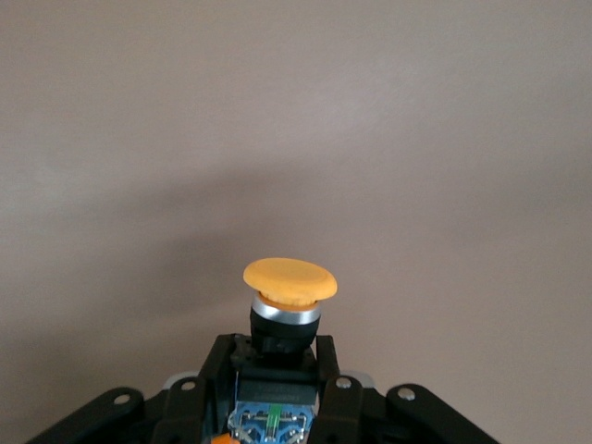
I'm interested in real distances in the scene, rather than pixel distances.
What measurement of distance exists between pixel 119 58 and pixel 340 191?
0.269 metres

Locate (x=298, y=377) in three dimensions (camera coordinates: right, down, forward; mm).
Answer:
(0, 64, 148)

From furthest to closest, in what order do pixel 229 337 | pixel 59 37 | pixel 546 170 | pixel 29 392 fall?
pixel 29 392
pixel 546 170
pixel 59 37
pixel 229 337

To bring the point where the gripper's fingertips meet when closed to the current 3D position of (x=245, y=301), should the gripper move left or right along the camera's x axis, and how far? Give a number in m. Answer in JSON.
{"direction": "left", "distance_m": 0.051}

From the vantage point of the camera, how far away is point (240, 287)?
1.374 ft

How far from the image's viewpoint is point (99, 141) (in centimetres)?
38.0

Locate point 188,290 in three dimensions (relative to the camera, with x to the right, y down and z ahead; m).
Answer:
(-0.128, 0.079, 0.418)

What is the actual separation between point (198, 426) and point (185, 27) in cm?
37.8

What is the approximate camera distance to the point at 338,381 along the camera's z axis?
117 millimetres

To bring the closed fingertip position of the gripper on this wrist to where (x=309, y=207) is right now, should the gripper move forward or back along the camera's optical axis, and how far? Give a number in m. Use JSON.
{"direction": "forward", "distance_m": 0.237}

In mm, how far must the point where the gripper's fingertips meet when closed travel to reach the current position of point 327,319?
276

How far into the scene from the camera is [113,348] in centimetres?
43.0

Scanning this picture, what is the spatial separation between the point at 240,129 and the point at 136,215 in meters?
0.151

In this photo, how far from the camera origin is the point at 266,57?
36.7cm

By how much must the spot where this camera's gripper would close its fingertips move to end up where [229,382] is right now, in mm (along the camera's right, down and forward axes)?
(-17, 5, -19)

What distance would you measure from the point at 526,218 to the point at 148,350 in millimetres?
474

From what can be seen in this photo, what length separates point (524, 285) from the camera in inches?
16.82

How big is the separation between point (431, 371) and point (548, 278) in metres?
0.181

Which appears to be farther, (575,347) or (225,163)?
(575,347)

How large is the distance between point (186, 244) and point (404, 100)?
0.942ft

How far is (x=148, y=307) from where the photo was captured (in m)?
0.421

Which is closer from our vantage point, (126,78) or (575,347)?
(126,78)

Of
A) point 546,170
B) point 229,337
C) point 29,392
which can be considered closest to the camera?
point 229,337

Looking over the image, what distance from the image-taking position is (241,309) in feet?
1.393

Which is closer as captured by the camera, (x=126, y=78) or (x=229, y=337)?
(x=229, y=337)

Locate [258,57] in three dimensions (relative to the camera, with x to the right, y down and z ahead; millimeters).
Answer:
(-41, -171, 367)

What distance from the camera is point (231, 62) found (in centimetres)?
36.7
